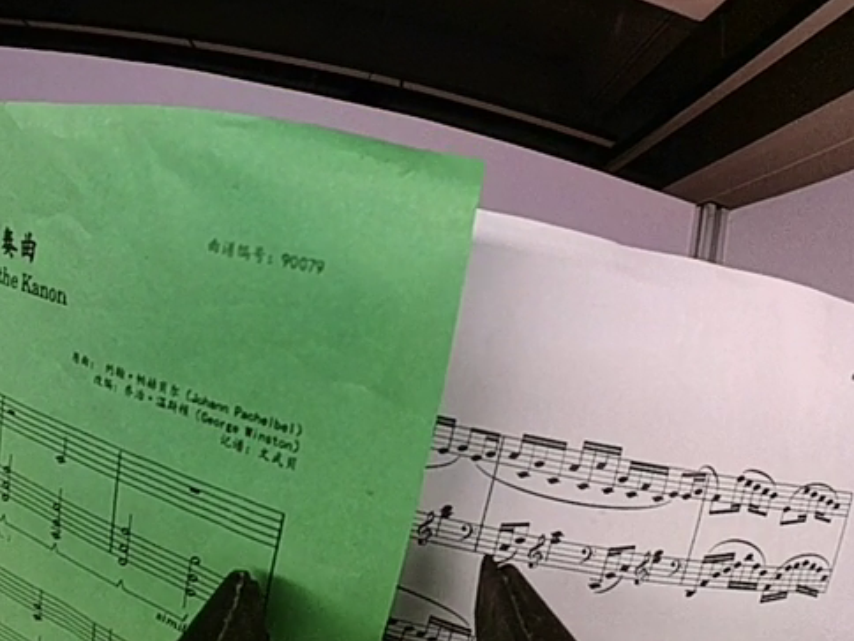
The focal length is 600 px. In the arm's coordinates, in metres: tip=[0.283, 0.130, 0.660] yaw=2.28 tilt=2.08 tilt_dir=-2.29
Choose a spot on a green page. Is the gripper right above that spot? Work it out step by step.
Green page: pixel (122, 352)
Where the gripper would land: (371, 593)
Gap right in the image: about -0.056 m
Gap up in the image: about 0.012 m
Image right, in the arm's axes = (cos(yaw), sin(yaw)) = (cos(2.28), sin(2.28)) = (-0.651, 0.759)
Image up, in the arm's axes = (-sin(yaw), cos(yaw)) = (-0.759, -0.651)
Move = gap right * image right + gap up * image up = -0.056 * (-0.651, 0.759) + 0.012 * (-0.759, -0.651) = (0.027, -0.050) m
New position = tip + move = (0.283, 0.130) + (0.027, -0.050) = (0.310, 0.080) m
Distance to move = sqrt(0.027^2 + (-0.050)^2) = 0.057 m
Lined up (within 0.02 m)? 0.057 >= 0.02, so no
